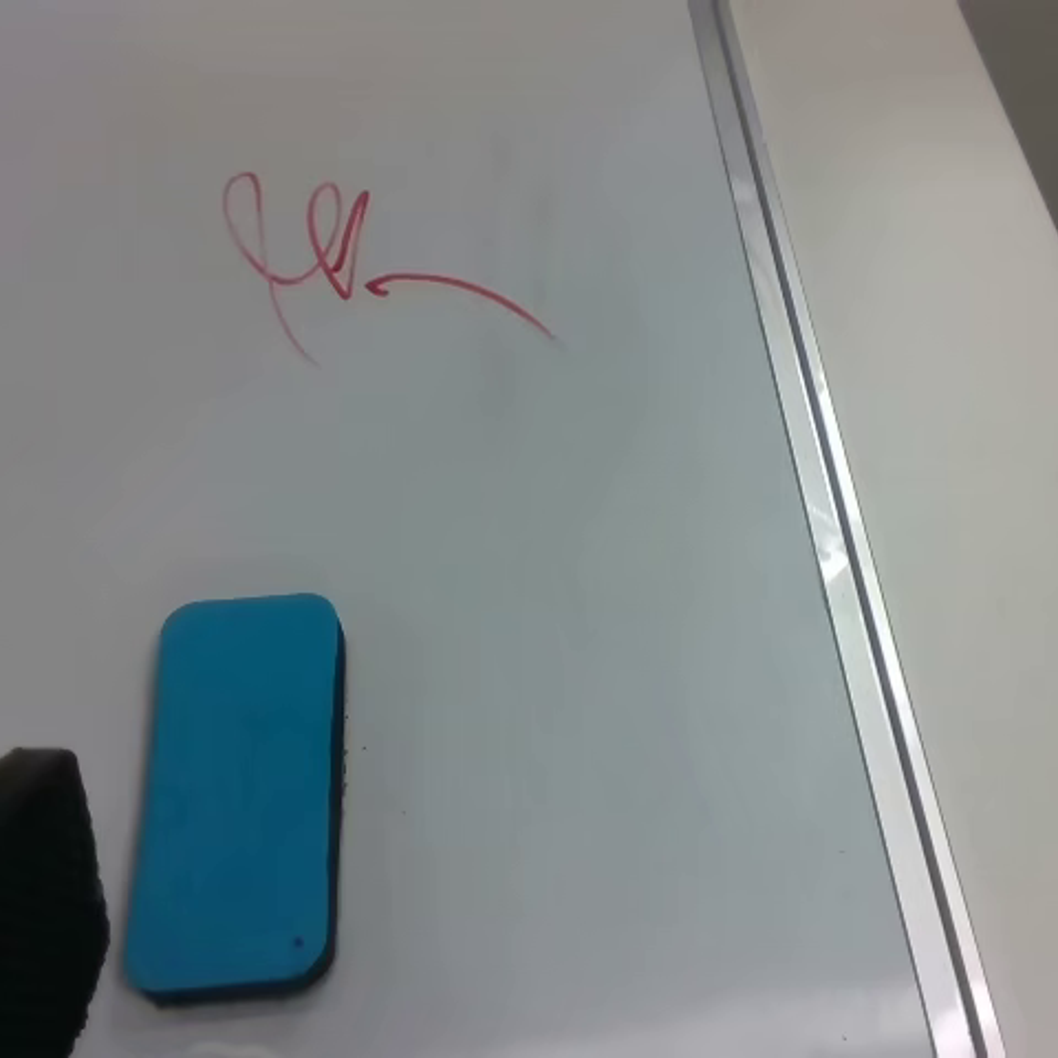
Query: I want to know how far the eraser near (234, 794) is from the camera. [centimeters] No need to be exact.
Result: 39 centimeters.
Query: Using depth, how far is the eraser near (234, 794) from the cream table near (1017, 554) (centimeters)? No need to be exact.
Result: 26 centimeters.
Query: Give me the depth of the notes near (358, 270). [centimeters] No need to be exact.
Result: 53 centimeters.
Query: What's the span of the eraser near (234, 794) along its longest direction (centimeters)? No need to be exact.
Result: 13 centimeters.
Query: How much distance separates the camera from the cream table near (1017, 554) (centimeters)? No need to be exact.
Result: 45 centimeters.
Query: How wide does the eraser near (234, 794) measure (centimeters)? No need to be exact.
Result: 6 centimeters.
